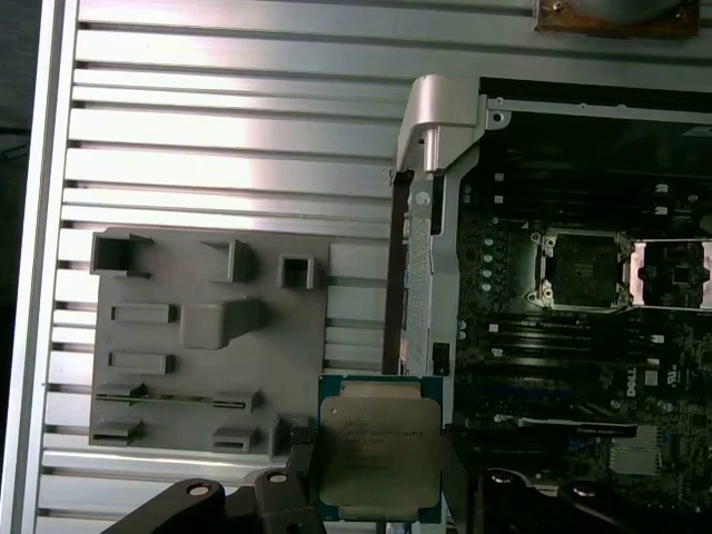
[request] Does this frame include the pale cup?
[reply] no
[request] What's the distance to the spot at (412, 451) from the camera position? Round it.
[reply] about 15 cm
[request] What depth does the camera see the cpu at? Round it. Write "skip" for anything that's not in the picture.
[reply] about 15 cm
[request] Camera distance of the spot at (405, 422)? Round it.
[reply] about 15 cm
